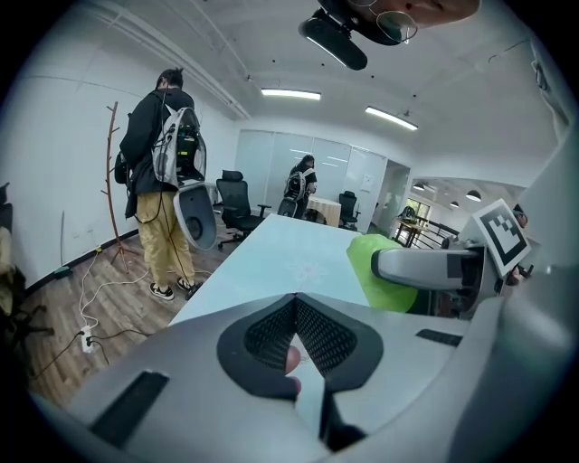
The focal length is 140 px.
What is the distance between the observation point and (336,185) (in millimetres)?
3430

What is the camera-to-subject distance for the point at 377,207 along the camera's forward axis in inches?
171.64

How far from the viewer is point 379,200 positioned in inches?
161.61

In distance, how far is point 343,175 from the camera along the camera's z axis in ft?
10.967

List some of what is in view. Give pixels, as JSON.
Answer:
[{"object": "cabbage", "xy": [365, 259]}]

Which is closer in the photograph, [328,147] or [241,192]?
[241,192]

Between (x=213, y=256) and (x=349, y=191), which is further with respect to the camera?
(x=349, y=191)

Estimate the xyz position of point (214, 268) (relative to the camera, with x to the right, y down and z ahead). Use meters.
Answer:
(-0.861, 0.438, 1.385)

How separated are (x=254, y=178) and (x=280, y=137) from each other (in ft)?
4.277

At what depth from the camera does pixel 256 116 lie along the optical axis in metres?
2.988

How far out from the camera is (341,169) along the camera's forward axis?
3.299 meters

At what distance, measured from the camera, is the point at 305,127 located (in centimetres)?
304.2

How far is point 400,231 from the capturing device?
292.4cm

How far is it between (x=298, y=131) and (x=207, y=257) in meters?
3.502

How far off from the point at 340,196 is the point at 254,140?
8.928 ft

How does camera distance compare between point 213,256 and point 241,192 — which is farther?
point 241,192

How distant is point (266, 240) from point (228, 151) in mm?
3552

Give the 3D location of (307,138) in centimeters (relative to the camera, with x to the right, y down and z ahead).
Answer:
(39.9, -233.2, 312.8)
